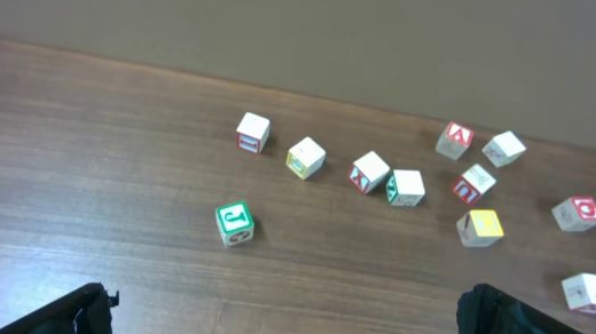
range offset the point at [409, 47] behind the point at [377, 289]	6 cm
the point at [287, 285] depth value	36 cm
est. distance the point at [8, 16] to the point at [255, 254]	44 cm
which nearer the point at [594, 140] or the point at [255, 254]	the point at [255, 254]
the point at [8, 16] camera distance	46 cm
